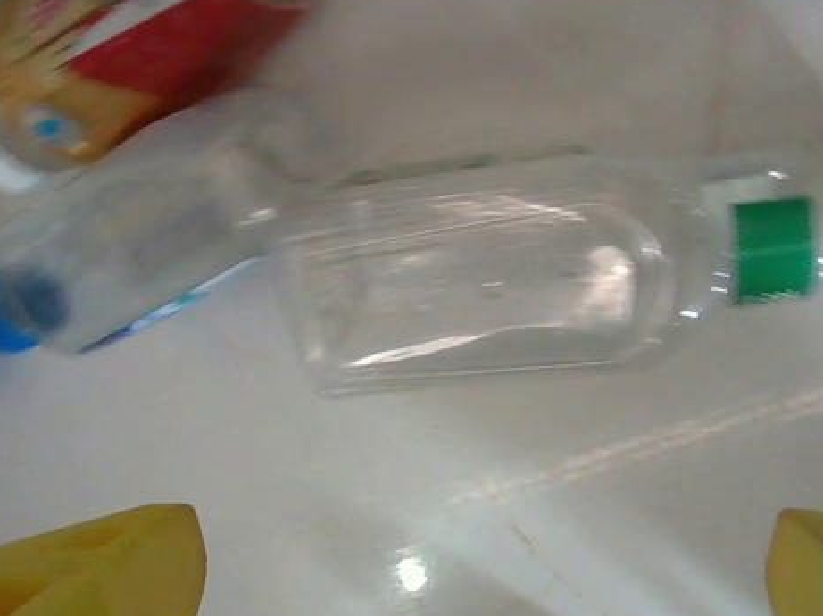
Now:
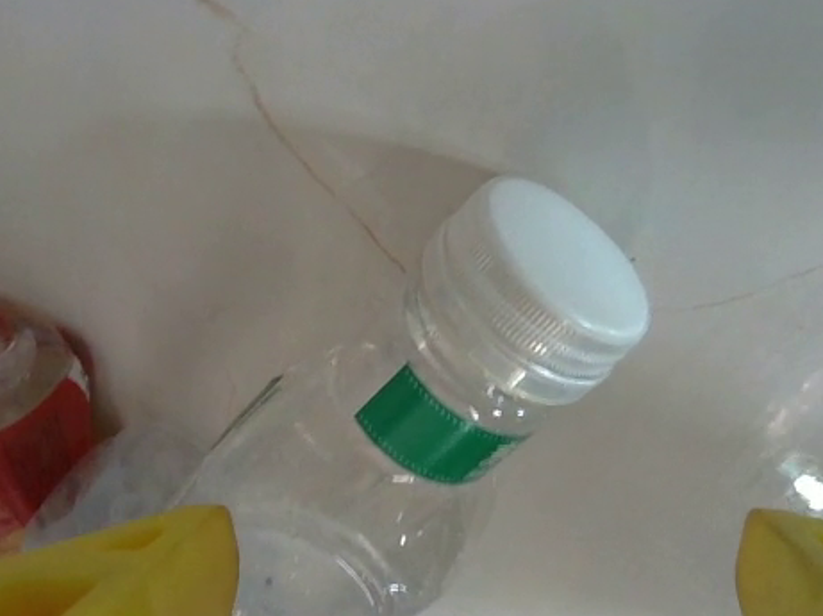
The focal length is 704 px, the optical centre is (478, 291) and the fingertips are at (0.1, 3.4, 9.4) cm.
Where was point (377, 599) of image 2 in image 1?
[631, 341]
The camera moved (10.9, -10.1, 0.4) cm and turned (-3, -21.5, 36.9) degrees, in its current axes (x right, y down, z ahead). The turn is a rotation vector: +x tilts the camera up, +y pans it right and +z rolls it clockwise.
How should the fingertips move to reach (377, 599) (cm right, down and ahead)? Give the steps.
In image 1: (631, 341)
Lens distortion: small
Without the rotation = (631, 341) rotated by (3, 21.5, -36.9) degrees = (915, 99)
Shift in x = 915 - 377 = 538 px
Pixels from centre = 915 - 478 = 437 px
Depth = (focal length * move right - pixels from centre * move ahead) / shift = (704 * 10.9 - 437 * 0.4) / 538 = (7673.6 - 174.8) / 538 = 7498.8 / 538 = 13.9 cm
Right of the camera = (x - centre x) * depth / focal length = (377 - 478) * 13.9 / 704 = -2.0 cm
Down from the camera = (y - centre y) * depth / focal length = (599 - 291) * 13.9 / 704 = 6.1 cm
From the fingertips = (right, down, depth) - fingertips = (-2.0, 6.1, 13.9) - (0.1, 3.4, 9.4) = (-2.1, 2.7, 4.5) cm
Is that point where the fingertips would close? no
